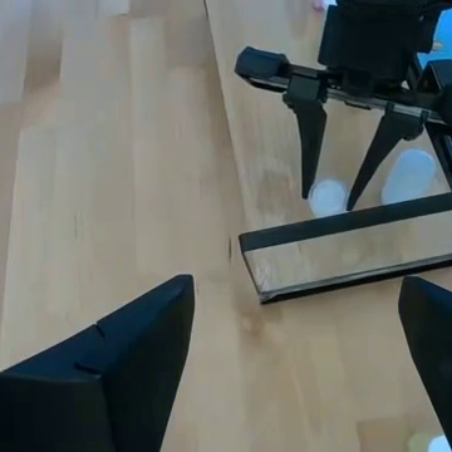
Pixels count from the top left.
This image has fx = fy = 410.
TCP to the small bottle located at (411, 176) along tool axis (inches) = 8.9
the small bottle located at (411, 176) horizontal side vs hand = right
